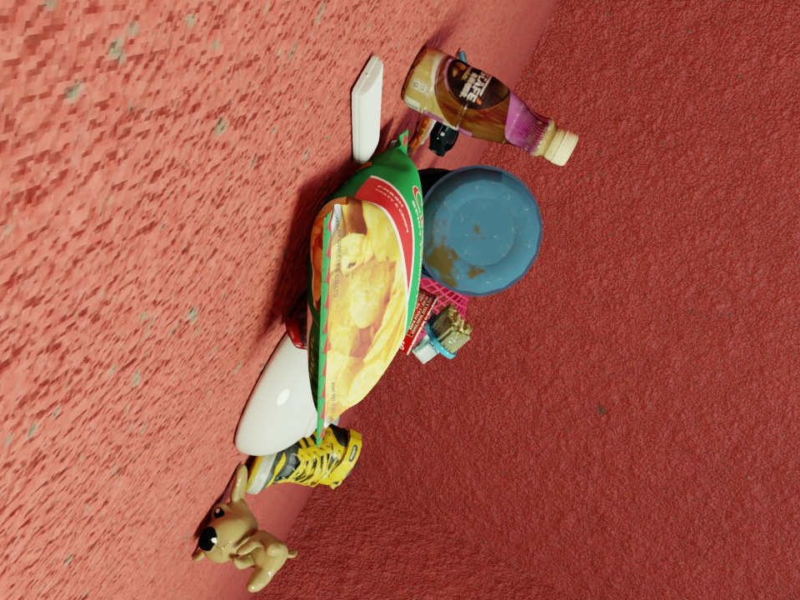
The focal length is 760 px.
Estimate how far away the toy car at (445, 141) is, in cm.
111.0
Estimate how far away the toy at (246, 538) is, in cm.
88.2
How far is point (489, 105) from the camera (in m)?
0.688
